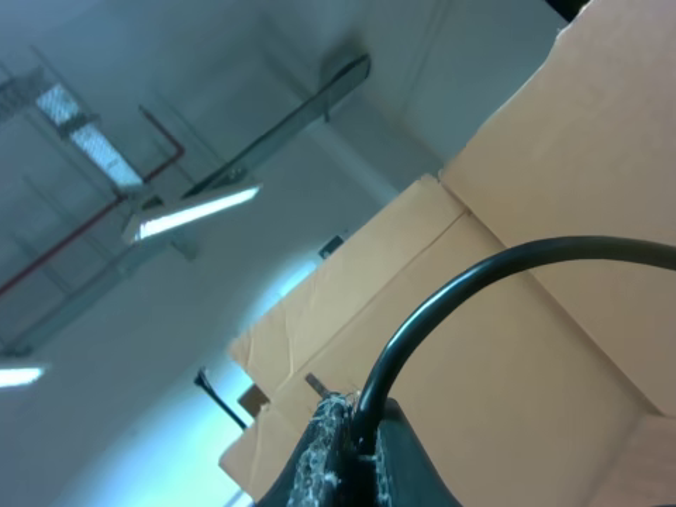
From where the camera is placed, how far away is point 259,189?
11.913 feet

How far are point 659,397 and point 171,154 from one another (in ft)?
10.341

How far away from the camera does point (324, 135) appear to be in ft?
12.557

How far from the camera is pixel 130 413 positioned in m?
3.155

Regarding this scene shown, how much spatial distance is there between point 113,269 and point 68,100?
1.411 m

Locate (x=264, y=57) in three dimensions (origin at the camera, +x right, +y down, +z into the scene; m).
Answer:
(-0.584, -1.575, 3.695)

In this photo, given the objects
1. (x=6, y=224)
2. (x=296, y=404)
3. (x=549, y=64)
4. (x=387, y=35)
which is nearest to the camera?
(x=549, y=64)

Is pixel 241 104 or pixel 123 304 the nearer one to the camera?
pixel 123 304

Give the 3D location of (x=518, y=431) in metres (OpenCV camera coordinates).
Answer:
(0.423, 0.415, 1.033)

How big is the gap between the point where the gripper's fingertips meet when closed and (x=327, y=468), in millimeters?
32

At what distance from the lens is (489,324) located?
108.7cm

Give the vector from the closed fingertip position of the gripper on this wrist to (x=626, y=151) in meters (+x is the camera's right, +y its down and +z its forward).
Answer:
(0.394, -0.176, 0.508)

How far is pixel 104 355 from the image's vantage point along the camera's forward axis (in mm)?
3230

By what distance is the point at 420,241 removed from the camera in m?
1.125

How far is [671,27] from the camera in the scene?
456 mm

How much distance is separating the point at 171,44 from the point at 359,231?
255.3cm

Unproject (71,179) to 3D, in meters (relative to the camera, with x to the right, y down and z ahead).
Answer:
(-1.781, -0.496, 3.183)

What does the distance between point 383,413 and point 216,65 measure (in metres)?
3.834

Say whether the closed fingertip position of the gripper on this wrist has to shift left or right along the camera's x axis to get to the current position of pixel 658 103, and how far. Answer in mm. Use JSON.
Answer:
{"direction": "right", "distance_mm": 382}

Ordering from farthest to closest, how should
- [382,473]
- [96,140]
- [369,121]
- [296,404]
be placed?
[369,121] → [96,140] → [296,404] → [382,473]

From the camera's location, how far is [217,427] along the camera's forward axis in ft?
10.463

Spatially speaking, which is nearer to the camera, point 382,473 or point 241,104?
point 382,473

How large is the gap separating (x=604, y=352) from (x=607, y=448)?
0.809 feet

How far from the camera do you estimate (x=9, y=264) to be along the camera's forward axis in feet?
10.536

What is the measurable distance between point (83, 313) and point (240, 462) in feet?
9.288

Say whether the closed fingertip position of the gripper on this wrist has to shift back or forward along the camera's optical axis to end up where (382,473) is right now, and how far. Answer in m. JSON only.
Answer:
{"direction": "back", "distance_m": 0.031}

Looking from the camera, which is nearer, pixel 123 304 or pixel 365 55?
pixel 123 304
